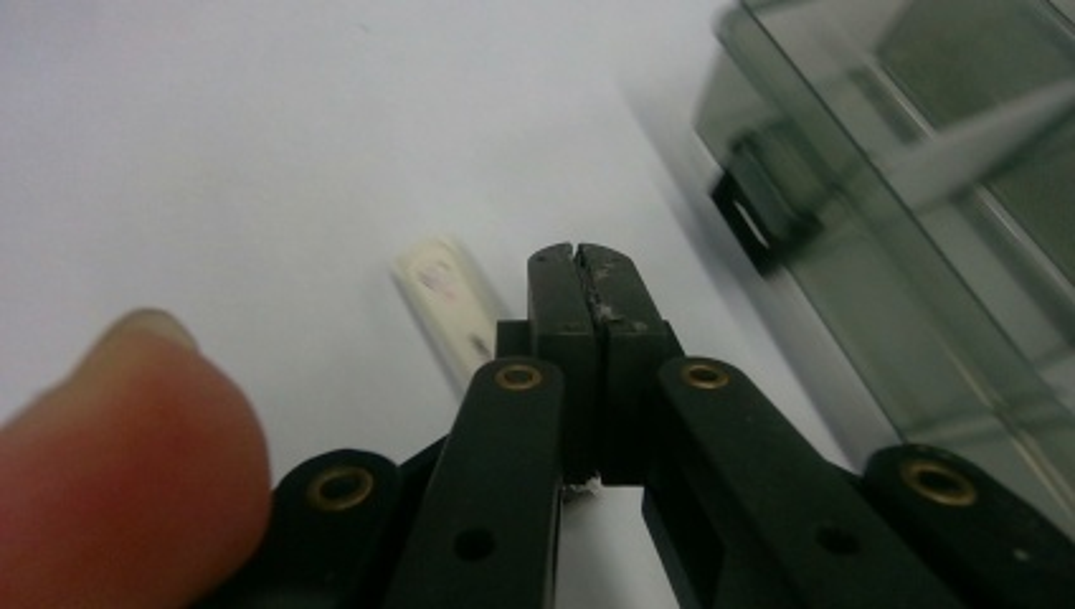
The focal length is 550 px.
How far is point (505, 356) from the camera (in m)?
0.080
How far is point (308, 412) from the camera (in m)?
0.123
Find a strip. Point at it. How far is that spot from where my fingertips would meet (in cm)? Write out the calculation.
Where the fingertips would meet: pixel (580, 336), depth ≈ 11.2 cm
Strip: pixel (444, 290), depth ≈ 13.4 cm
Ahead = object depth − fingertip depth = 13.4 − 11.2 = 2.2 cm
Right of the fingertips ≈ -3.1 cm
Down from the fingertips ≈ -1.0 cm
Distance = √(ahead² + right² + down²) = √(2.2² + (-3.1)² + (-1.0)²) = 3.9 cm
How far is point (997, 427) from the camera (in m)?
0.093
